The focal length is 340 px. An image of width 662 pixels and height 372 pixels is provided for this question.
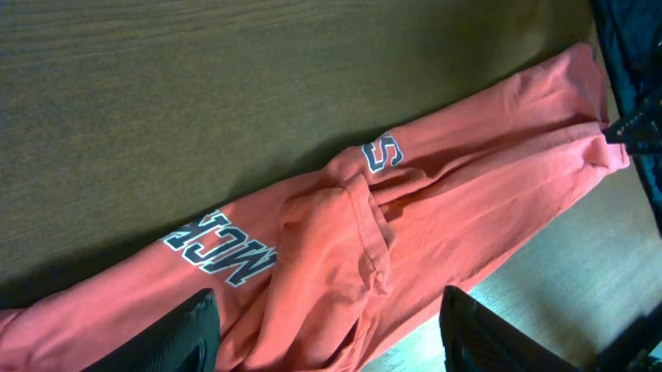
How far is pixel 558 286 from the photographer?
399mm

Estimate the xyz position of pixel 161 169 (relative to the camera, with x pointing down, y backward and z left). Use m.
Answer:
(-0.012, -0.246, 0.125)

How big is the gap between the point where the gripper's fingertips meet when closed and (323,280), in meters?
0.173

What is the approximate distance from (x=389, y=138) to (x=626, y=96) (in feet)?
1.352

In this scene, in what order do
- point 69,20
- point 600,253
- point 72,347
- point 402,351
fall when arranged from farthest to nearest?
point 600,253, point 402,351, point 69,20, point 72,347

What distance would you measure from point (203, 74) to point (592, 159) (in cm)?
46.0

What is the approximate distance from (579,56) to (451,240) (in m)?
0.332

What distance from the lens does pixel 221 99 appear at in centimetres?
26.8

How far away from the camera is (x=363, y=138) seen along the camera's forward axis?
314 mm

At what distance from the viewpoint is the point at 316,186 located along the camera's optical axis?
27.9cm

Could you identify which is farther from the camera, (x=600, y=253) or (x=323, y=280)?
(x=600, y=253)

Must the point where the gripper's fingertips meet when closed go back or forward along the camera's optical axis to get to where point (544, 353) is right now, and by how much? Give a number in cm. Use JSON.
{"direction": "back", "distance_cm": 3.6}

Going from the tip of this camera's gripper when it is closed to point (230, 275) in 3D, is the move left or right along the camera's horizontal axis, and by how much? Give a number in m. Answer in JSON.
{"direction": "left", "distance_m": 0.074}

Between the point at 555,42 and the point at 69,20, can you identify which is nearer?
the point at 69,20

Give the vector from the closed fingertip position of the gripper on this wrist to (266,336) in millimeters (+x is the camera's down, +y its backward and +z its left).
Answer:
(75, -147, 46)

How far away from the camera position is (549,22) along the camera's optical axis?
434 mm

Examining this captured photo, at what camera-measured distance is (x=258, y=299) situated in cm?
25.3

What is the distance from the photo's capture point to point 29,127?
0.219 meters

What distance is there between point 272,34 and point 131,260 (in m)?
0.209

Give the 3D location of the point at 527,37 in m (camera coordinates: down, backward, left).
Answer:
(-0.186, -0.415, -0.244)

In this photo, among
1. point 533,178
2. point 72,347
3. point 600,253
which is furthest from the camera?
point 600,253

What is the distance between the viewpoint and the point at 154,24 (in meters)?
0.253

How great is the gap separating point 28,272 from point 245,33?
23.0 cm

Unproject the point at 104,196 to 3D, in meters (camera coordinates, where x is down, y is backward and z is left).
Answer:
(0.007, -0.232, 0.158)

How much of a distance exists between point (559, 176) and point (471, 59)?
17.6 centimetres

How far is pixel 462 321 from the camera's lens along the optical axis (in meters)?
0.079

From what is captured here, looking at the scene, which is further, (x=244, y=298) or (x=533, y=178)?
(x=533, y=178)
